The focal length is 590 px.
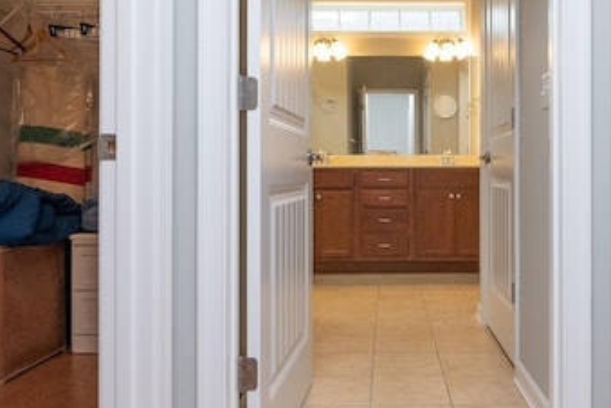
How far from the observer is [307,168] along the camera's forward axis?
7.16 feet

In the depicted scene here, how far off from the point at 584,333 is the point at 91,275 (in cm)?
233

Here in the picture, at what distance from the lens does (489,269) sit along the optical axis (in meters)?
3.04

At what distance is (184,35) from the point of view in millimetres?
1357

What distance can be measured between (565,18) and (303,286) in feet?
4.37

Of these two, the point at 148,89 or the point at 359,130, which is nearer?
the point at 148,89

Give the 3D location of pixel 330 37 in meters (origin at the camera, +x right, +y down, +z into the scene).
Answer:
(0.23, -1.43, 4.98)

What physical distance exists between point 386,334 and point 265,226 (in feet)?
5.57

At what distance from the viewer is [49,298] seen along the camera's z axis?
2.91 metres

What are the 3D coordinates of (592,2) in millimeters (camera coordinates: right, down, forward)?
(638, -449, 1202)

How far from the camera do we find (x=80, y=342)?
299 cm

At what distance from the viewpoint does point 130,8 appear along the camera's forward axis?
4.18 ft

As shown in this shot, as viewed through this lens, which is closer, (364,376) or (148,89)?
(148,89)

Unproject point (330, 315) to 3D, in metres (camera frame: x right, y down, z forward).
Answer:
(0.17, 0.66, 3.61)

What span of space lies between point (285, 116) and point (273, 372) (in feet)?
2.45

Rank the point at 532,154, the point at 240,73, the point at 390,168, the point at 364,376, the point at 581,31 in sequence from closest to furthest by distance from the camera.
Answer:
the point at 581,31 < the point at 240,73 < the point at 532,154 < the point at 364,376 < the point at 390,168

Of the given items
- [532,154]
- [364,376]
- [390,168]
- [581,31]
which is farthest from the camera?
[390,168]

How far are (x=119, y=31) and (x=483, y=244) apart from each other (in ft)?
7.78

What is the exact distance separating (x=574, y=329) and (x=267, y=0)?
114 centimetres

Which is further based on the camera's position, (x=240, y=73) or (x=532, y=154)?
(x=532, y=154)

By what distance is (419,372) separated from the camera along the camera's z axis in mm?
2498

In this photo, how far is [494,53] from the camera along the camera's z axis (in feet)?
9.15

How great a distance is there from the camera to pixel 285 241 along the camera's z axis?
1.89 m
